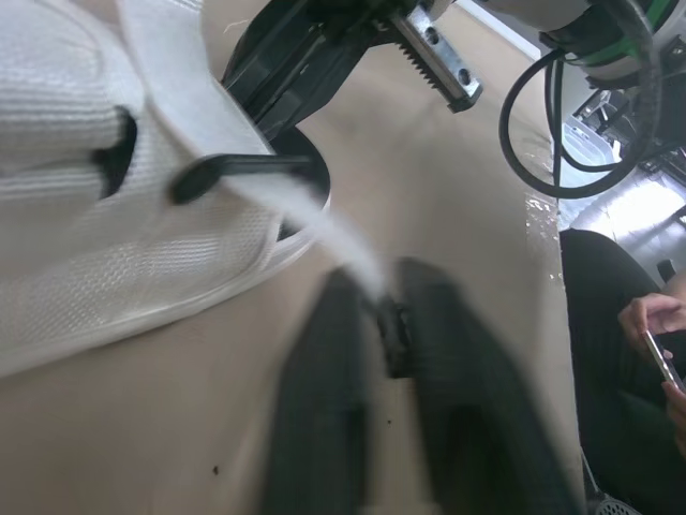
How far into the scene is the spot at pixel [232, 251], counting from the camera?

11.1 cm

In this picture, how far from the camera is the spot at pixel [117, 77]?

7.2 cm

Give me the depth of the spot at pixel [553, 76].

28.9 cm

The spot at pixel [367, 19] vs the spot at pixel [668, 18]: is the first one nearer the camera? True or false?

true

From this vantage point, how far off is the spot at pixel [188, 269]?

10.3 cm

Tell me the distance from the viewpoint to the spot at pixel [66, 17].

7.1 cm

